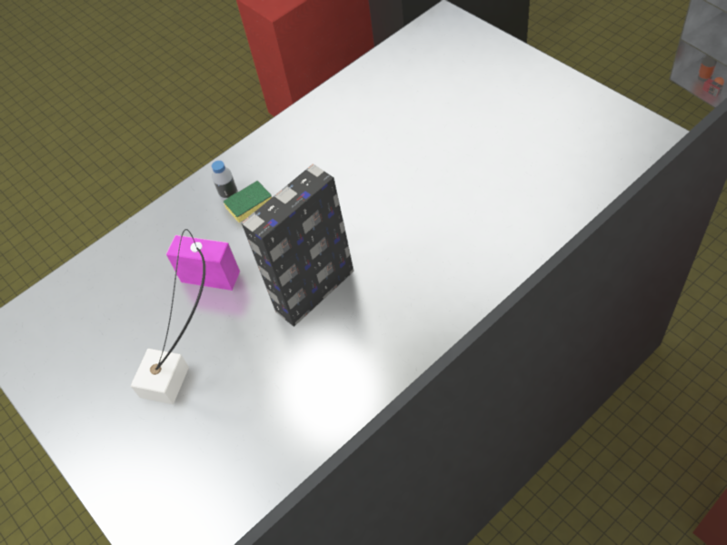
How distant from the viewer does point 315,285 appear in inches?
63.77

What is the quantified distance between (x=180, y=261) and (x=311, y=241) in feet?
1.074

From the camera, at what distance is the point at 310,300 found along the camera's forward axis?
1635 mm

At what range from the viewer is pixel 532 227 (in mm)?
1724

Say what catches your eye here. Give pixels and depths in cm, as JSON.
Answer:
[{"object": "sponge", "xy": [247, 201], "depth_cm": 183.1}]

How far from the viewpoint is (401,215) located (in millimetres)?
1785

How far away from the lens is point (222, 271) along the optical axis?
5.430 ft

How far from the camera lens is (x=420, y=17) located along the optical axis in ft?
7.180

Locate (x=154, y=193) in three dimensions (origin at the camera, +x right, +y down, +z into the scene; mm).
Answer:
(-840, -320, 3137)

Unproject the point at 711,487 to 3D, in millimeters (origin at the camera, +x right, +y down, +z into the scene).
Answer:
(993, 614, 2224)

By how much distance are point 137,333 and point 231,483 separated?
1.372 feet

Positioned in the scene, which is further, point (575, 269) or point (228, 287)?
point (228, 287)

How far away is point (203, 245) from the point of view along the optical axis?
1.658 meters

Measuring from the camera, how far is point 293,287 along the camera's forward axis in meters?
1.558

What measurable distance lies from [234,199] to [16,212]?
1.726 m

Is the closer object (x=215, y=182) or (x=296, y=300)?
(x=296, y=300)

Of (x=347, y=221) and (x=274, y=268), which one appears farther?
(x=347, y=221)

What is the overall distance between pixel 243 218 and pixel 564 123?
807mm
